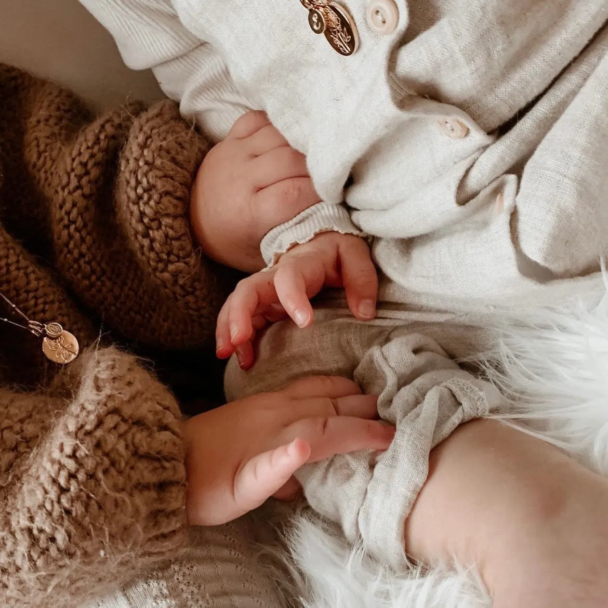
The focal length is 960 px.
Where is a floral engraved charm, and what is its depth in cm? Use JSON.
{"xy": [60, 344], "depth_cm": 39.2}
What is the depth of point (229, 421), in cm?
36.8
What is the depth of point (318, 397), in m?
0.382
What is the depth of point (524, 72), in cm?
35.6
